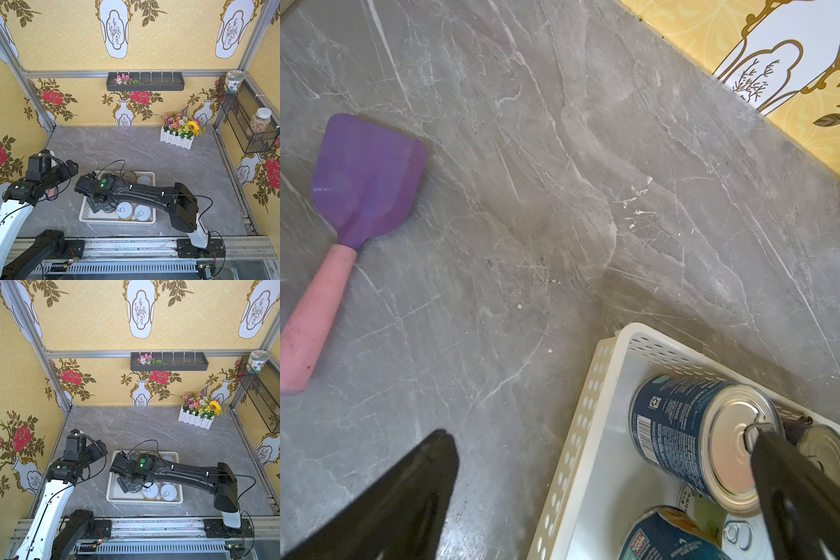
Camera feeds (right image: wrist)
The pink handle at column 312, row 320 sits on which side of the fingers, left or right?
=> left
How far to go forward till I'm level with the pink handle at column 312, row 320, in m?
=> 0.118
